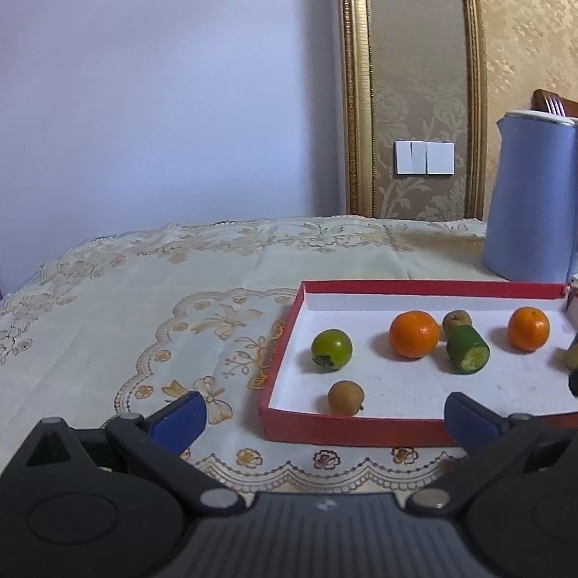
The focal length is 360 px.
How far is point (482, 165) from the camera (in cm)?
91.7
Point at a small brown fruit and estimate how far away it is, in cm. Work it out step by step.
Location: (346, 395)
Opposite edges: (327, 398), (364, 398)
Span in the image = 364 - 327 = 37 px
Real span ≈ 2.6 cm
Depth = focal length × real span / span in the image = 360 × 2.6 / 37 = 25.3 cm
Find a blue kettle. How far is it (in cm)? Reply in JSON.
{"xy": [537, 237], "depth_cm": 40.8}
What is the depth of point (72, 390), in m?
0.284
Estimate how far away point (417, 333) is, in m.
0.302
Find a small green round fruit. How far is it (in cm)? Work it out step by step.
Location: (332, 347)
Opposite edges: (311, 349), (352, 349)
Span in the image = 352 - 311 = 41 px
Real span ≈ 3.5 cm
Depth = focal length × real span / span in the image = 360 × 3.5 / 41 = 30.7 cm
